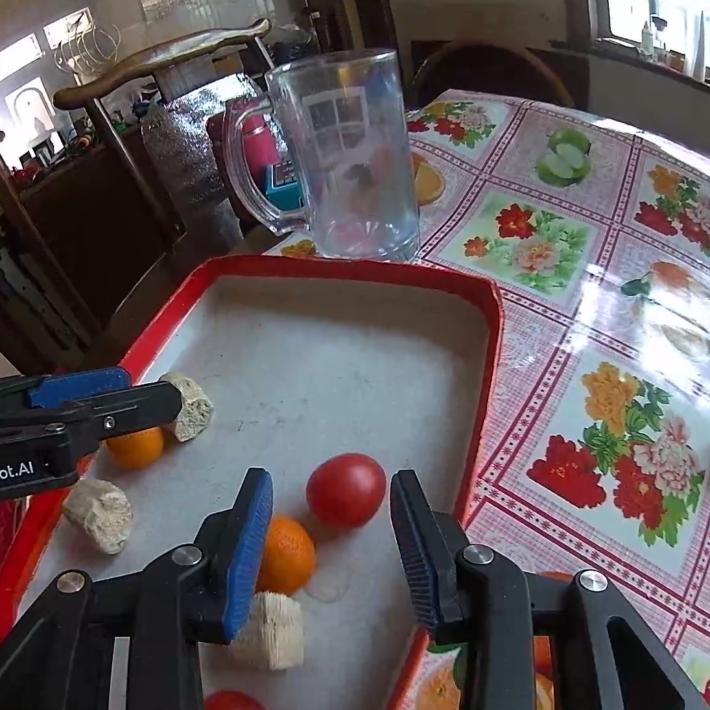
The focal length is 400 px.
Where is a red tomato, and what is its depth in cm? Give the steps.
Location: (348, 485)
Edge pixels: (346, 453), (346, 528)
Size in pixels = 528 - 453 = 75 px
Actual size ≈ 3.1 cm
Distance = focal length · actual size / size in pixels = 400 · 3.1 / 75 = 16.5 cm
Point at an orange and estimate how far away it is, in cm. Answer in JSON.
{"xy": [135, 450], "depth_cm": 19.4}
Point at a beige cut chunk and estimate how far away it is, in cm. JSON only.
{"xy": [96, 505], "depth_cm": 16.4}
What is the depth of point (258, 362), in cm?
23.9
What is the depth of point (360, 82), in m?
0.173
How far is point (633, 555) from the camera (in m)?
0.125
